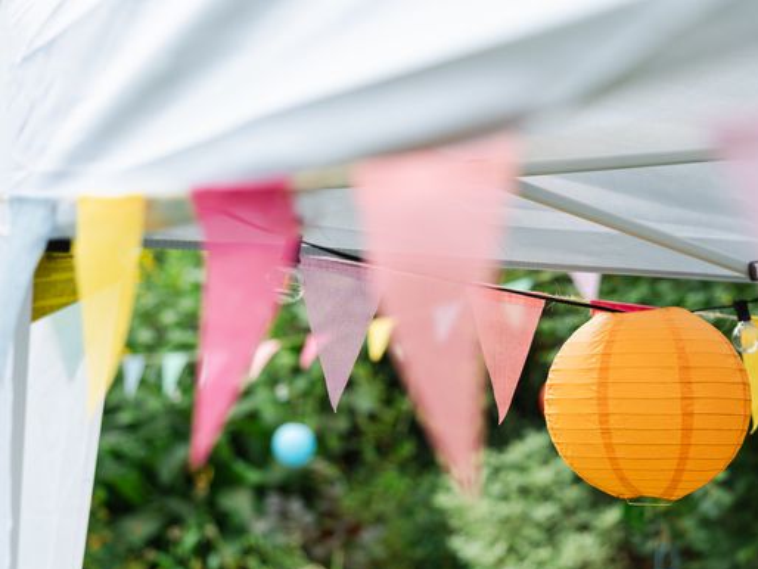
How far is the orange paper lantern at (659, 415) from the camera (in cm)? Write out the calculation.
Endpoints: (543, 403), (751, 403)
Physical size ≈ 31.8 cm
Size in the image = 751 - 543 = 208 px
Focal length ≈ 1200 px
Distance from the camera = focal length · physical size / size in the image = 1200 · 31.8 / 208 = 183.5 cm
